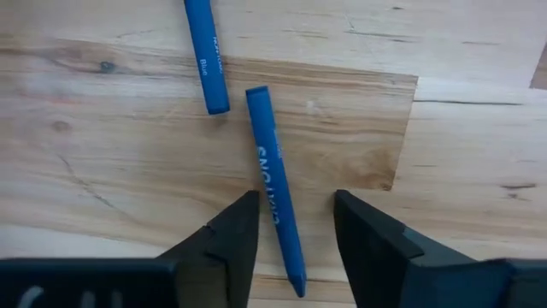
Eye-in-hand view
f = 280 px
Query: gap between jaw tips and the blue crayon at (259, 103)?
(A) 1.7cm (B) 4.5cm (C) 2.7cm
Result: B
